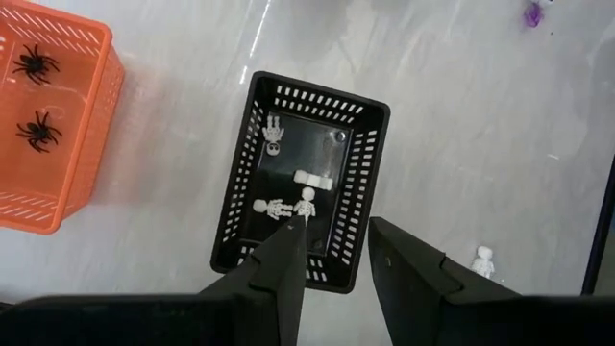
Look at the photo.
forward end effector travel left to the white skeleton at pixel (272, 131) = 0.176 metres
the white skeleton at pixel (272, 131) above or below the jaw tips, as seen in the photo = above
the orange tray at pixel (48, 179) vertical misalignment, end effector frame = down: 0.035 metres
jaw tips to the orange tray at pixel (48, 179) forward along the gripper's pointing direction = 0.143 metres
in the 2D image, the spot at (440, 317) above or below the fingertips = below
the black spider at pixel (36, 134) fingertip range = 0.283 metres
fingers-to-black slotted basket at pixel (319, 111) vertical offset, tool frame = up: 0.015 metres
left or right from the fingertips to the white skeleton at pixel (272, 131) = left
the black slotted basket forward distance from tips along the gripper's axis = 0.181 metres
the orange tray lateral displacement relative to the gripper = left: 0.229 metres
